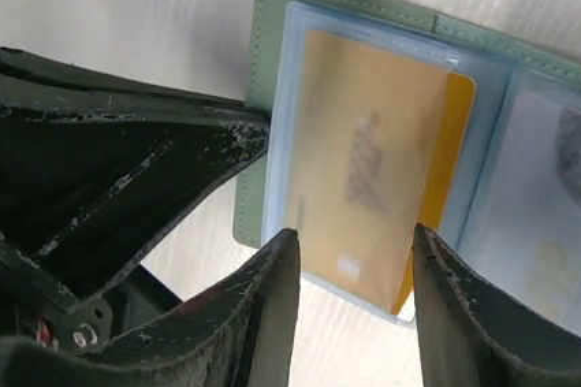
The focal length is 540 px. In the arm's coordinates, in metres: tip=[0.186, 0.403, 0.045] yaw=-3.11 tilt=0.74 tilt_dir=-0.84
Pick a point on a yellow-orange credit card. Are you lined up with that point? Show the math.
Yellow-orange credit card: pixel (380, 123)
Going straight down, the gripper lands at: (397, 208)
Error right in the picture ≈ -0.006 m
Error up in the picture ≈ 0.027 m
Picture right, in the arm's axes = (cos(yaw), sin(yaw)) = (cos(-3.11), sin(-3.11)) = (-1.000, -0.032)
Picture up, in the arm's axes = (-sin(yaw), cos(yaw)) = (0.032, -1.000)
Move = error right · picture right + error up · picture up = -0.006 · (-1.000, -0.032) + 0.027 · (0.032, -1.000) = (0.007, -0.027) m
Goal = tip + move = (0.186, 0.403) + (0.007, -0.027) = (0.193, 0.376) m
Length of the move = √(0.007² + (-0.027)²) = 0.028 m
Lined up (within 0.02 m)? 0.028 ≥ 0.02, so no
